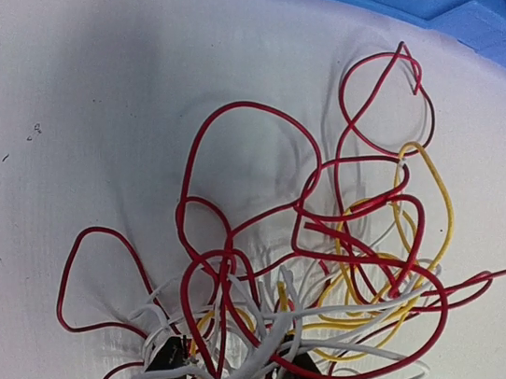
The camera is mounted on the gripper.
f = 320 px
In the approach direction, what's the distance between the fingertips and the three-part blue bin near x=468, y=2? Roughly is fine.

2 in

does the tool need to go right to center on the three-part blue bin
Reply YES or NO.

YES

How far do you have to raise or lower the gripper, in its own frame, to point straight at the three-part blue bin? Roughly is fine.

5 in up

